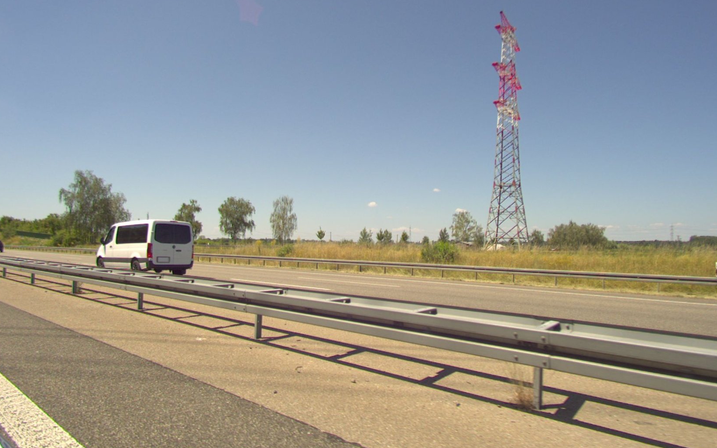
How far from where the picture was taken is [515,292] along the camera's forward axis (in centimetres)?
1703

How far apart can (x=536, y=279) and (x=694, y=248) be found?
731cm

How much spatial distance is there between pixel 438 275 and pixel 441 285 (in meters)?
7.47

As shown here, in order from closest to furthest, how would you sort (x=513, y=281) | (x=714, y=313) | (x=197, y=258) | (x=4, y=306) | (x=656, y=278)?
(x=4, y=306), (x=714, y=313), (x=197, y=258), (x=656, y=278), (x=513, y=281)

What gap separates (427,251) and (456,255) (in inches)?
76.1

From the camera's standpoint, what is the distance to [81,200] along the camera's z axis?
78.0 metres

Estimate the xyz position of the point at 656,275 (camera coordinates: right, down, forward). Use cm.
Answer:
(1377, 235, 2060)

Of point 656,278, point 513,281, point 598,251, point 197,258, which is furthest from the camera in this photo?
point 598,251

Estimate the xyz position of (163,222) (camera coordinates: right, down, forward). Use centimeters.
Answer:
(-740, -7, 1627)

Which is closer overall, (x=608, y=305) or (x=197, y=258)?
(x=608, y=305)

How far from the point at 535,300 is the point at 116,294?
1228 centimetres

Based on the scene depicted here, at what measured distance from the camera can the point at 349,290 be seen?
14.9 meters

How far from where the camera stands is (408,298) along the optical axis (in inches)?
505

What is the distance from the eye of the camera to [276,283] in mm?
17454

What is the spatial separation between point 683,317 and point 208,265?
45.6 feet

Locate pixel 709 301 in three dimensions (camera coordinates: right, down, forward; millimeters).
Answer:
(12142, 2620, 15479)

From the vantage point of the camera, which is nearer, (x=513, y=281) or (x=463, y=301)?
(x=463, y=301)

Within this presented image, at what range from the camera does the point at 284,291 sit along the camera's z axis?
14.1 metres

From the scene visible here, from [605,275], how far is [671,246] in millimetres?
5769

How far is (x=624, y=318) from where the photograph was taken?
398 inches

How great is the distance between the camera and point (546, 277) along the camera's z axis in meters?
22.9

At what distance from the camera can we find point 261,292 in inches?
543

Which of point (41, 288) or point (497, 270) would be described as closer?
point (41, 288)
